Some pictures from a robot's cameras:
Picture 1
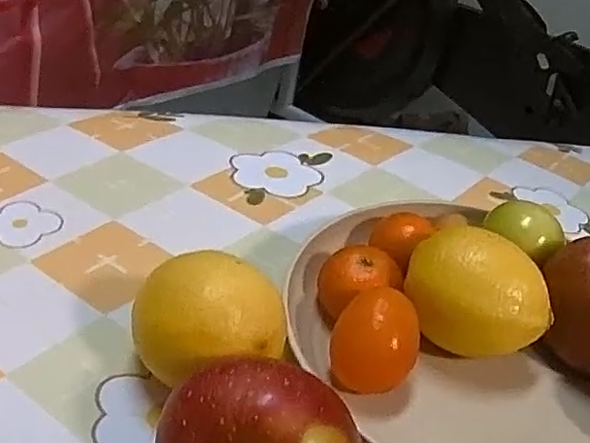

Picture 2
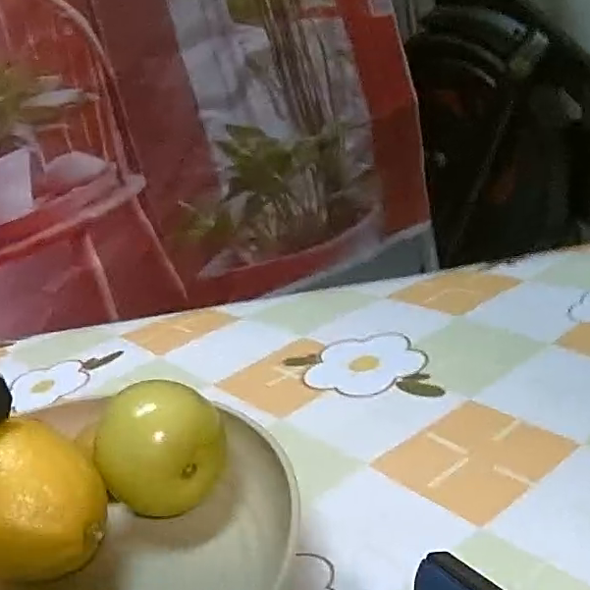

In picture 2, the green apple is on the left.
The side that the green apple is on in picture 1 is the right.
